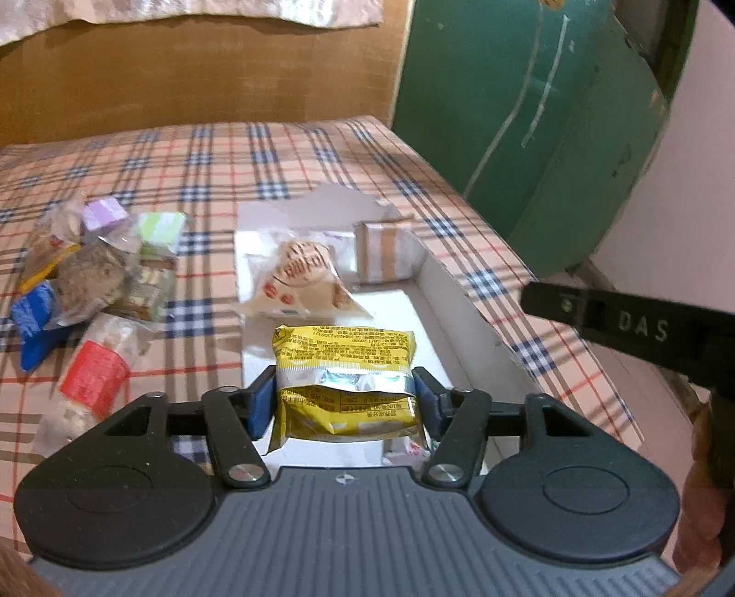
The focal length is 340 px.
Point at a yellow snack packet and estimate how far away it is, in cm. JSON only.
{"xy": [345, 382], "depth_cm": 11.1}
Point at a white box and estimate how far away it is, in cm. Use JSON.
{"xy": [460, 349], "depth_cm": 25.4}
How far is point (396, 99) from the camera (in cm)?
92.2
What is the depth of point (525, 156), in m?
0.61
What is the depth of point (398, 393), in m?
0.11
